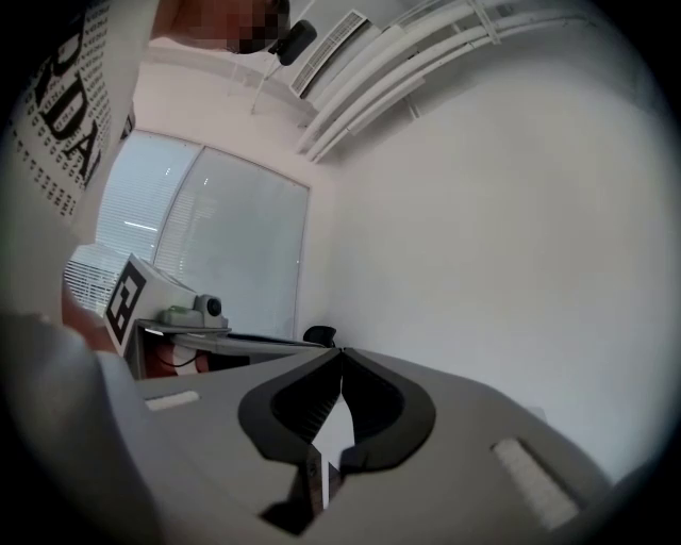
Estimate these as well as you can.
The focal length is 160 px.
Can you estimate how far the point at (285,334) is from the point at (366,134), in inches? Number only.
86.5
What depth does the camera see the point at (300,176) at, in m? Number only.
1.514
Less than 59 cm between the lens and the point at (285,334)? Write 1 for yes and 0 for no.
0
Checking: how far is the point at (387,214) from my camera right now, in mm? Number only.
1124
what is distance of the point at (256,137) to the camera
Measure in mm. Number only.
1238
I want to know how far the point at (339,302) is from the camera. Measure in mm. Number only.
1407
